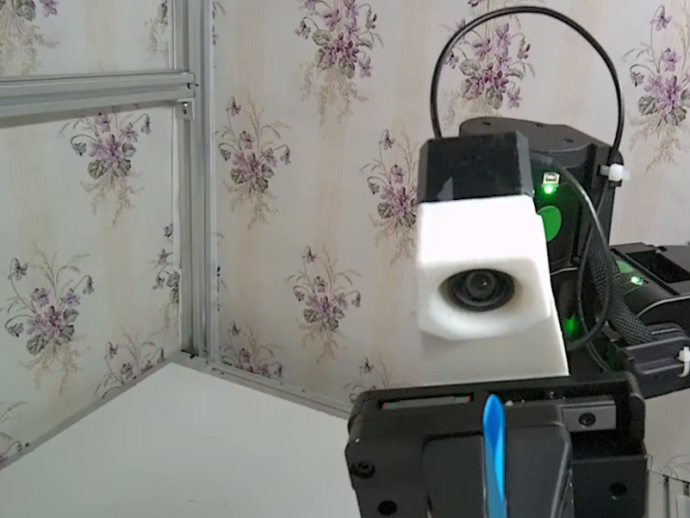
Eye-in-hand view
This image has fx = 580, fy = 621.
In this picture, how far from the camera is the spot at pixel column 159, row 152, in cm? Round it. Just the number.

94

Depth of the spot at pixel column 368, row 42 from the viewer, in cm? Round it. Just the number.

82

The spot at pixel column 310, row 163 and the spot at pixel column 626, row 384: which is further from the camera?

spot at pixel column 310, row 163

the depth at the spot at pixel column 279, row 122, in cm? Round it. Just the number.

91

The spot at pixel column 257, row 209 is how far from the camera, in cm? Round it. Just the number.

97

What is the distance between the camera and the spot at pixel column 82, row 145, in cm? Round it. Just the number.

84

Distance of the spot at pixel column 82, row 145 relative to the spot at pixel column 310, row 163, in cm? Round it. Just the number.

27

